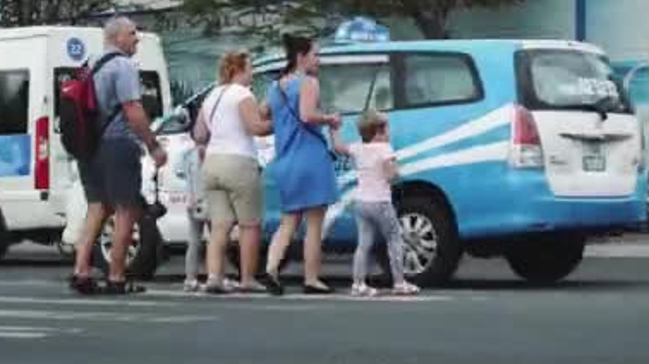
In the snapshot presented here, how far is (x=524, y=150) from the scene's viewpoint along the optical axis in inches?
620

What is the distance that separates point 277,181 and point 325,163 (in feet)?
1.10

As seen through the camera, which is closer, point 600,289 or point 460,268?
point 600,289

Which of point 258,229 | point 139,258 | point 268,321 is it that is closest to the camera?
point 268,321

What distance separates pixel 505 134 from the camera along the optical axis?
1580 centimetres

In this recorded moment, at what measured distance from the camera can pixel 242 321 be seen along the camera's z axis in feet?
40.1

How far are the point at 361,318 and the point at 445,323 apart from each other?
647 millimetres

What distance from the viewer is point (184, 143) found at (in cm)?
1816

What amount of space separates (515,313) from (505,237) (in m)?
3.52

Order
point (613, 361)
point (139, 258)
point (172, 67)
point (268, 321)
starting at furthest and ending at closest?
point (172, 67)
point (139, 258)
point (268, 321)
point (613, 361)

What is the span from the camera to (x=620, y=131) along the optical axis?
16215 millimetres

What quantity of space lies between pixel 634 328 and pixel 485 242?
17.3 feet

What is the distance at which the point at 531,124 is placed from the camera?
1579cm

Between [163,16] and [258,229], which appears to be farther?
[163,16]

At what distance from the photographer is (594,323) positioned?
11655mm

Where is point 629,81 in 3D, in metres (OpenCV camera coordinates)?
(3.67, -1.21, 28.36)

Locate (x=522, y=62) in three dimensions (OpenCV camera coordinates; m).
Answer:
(1.35, -0.81, 16.02)

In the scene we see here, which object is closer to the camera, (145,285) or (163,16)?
(145,285)

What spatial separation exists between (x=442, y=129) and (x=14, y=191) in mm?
7500

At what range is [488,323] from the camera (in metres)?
11.8

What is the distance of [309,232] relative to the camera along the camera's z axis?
15219mm

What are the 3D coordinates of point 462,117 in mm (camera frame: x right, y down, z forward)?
(939, -437, 16011)

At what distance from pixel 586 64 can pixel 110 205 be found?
3504 millimetres
